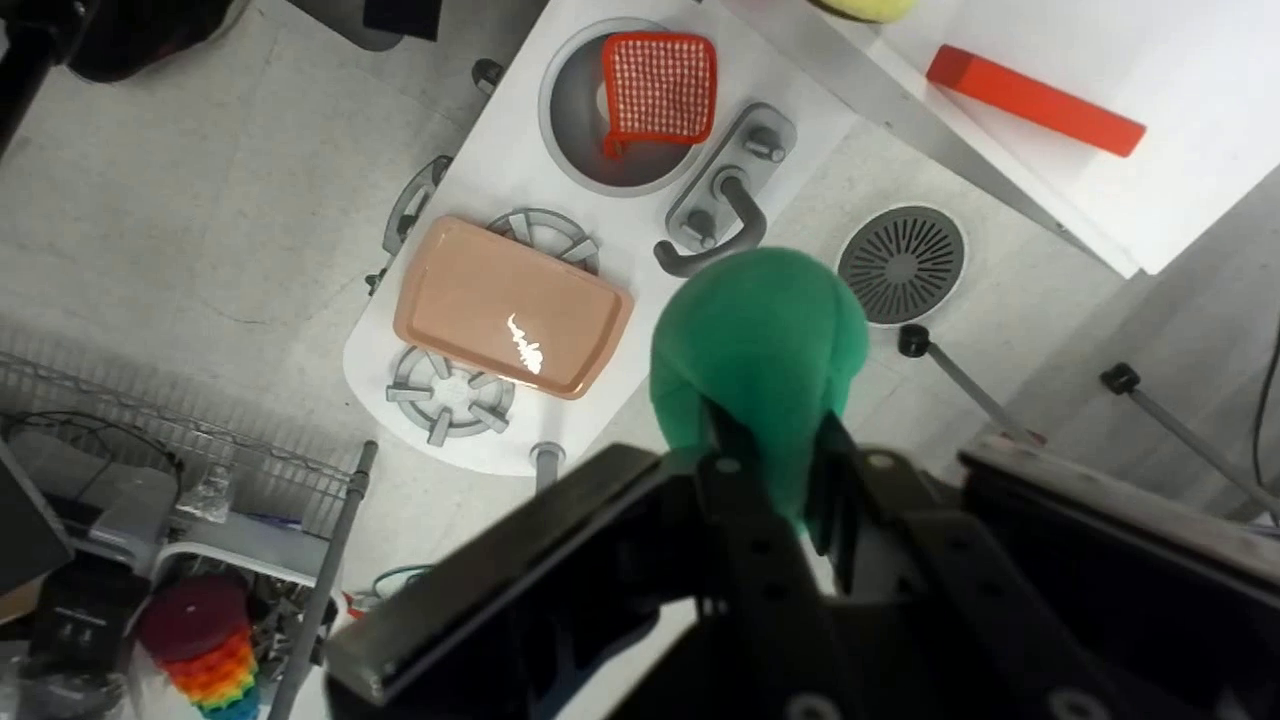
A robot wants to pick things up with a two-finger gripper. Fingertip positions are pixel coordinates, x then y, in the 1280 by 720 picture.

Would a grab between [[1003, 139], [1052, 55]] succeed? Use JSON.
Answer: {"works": true}

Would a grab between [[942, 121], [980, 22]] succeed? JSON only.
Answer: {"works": true}

